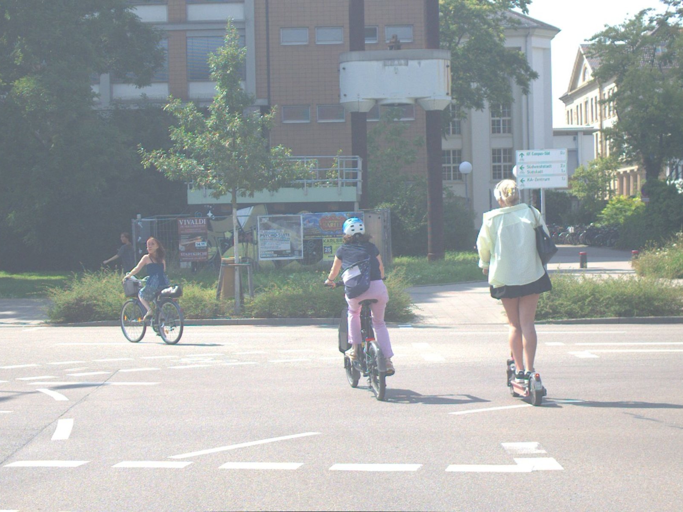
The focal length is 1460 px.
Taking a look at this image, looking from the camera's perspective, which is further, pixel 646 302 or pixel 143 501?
pixel 646 302

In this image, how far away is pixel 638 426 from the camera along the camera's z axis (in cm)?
1076

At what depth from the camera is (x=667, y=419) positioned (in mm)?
11114

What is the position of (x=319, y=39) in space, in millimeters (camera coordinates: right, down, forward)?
(-1047, -10006, 68088)

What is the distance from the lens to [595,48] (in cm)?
6732

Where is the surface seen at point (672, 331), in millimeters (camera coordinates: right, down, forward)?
(5378, 1215, 23913)

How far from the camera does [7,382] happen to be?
16.0 meters

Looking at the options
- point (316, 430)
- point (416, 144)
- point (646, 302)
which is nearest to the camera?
point (316, 430)

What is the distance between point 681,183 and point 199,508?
5705 centimetres

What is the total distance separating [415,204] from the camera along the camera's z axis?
50.8 metres

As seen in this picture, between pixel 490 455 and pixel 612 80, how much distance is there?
197ft

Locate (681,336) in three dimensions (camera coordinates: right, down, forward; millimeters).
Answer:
(5297, 1240, 22869)

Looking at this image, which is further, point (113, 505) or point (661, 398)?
point (661, 398)

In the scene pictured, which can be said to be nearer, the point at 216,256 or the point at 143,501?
the point at 143,501

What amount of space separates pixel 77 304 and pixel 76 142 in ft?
39.4

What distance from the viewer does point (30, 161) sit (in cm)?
4198

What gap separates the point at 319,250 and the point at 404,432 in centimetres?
3012

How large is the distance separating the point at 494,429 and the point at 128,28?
38.8 meters

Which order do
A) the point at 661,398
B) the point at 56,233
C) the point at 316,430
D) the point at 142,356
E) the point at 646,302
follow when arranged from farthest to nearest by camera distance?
the point at 56,233 → the point at 646,302 → the point at 142,356 → the point at 661,398 → the point at 316,430

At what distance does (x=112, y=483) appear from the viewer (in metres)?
8.59

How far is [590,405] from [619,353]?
6987 mm

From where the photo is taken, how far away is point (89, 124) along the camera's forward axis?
44.7m

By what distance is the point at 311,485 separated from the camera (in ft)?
27.5
